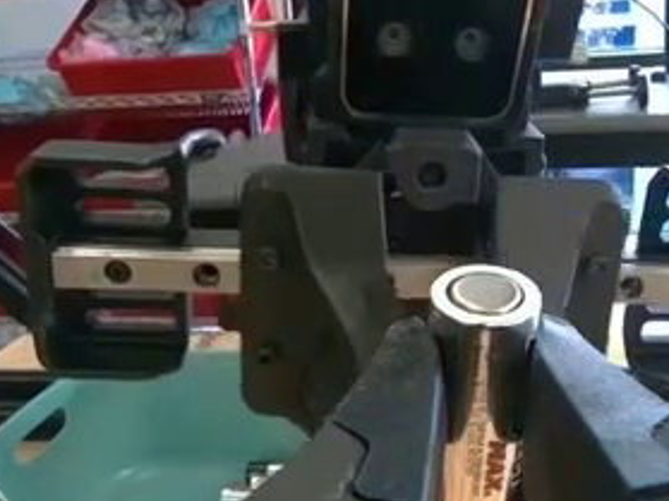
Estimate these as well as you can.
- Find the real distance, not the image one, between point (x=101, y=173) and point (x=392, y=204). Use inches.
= 2.6
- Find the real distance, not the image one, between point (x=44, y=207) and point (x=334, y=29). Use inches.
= 3.1
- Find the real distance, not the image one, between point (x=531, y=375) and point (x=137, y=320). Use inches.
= 5.2
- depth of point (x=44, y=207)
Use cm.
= 18.2
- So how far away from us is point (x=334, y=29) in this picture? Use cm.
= 18.6
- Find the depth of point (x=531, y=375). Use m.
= 0.089
